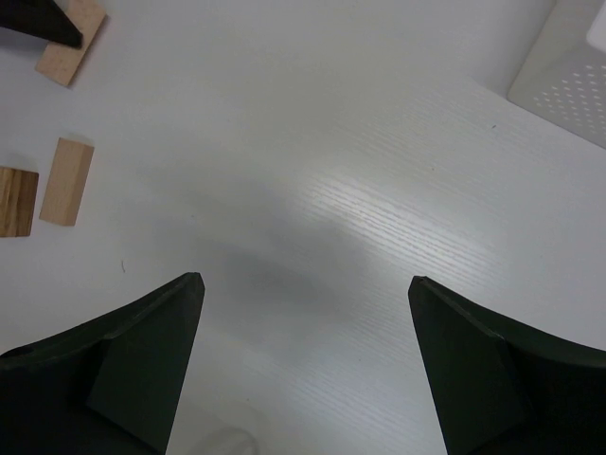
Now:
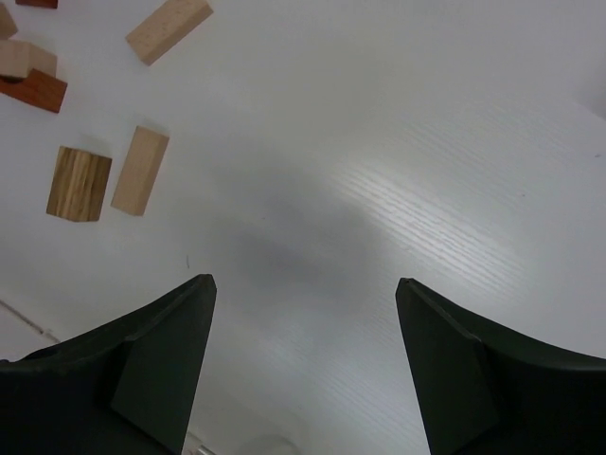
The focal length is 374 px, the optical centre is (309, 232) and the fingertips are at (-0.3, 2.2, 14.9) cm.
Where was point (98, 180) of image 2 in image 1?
[24, 195]
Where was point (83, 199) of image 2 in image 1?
[9, 214]
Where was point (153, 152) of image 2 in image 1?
[78, 162]
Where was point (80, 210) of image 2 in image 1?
[6, 226]
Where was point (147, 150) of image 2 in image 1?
[71, 160]
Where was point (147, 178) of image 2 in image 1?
[74, 188]
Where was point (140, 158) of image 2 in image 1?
[65, 169]
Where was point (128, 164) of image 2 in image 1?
[53, 176]
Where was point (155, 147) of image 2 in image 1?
[80, 157]
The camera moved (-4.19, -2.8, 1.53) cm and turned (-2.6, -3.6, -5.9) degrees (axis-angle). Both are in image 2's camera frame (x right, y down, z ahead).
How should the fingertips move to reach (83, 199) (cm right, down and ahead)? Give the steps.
In image 1: (9, 214)
Lens distortion: too large to triangulate
Depth ≈ 31.5 cm
Right of the camera ≈ -19.3 cm
Down from the camera ≈ -2.8 cm
Offset = (right, down, depth) - fingertips = (-19.3, -2.8, 31.5) - (-0.3, 2.2, 14.9) = (-19.0, -5.0, 16.6) cm
Would the fingertips close on that exact spot? no
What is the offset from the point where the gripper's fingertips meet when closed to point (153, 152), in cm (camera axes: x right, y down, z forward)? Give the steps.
In image 1: (78, 162)
Lens distortion: small, but the point shifts too little to triangulate reliably
Depth ≈ 31.8 cm
Right of the camera ≈ -13.4 cm
Down from the camera ≈ -6.9 cm
Offset = (right, down, depth) - fingertips = (-13.4, -6.9, 31.8) - (-0.3, 2.2, 14.9) = (-13.1, -9.1, 16.9) cm
Would the fingertips close on that exact spot? no
